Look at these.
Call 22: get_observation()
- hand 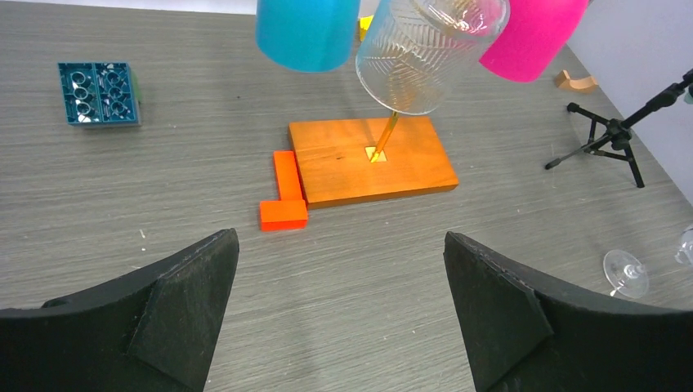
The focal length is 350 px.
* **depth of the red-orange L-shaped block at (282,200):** 395 millimeters
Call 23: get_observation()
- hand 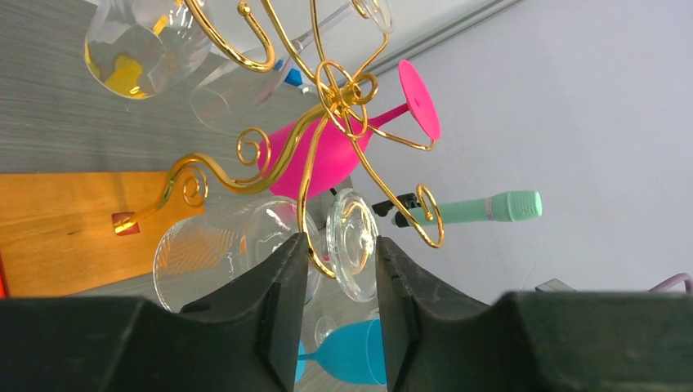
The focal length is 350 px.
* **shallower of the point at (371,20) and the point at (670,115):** the point at (371,20)
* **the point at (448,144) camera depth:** 814 millimeters
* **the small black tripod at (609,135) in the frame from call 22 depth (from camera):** 562 millimeters
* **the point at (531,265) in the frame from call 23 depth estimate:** 732 millimeters
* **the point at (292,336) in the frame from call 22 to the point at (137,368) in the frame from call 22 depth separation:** 273 millimeters
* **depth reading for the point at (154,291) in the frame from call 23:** 409 millimeters
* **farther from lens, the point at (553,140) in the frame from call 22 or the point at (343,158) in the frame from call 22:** the point at (553,140) in the frame from call 22
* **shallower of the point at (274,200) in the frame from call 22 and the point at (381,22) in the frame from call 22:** the point at (381,22) in the frame from call 22
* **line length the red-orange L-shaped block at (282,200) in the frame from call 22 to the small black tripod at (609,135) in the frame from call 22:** 531 millimeters
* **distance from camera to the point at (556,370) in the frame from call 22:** 71 millimeters
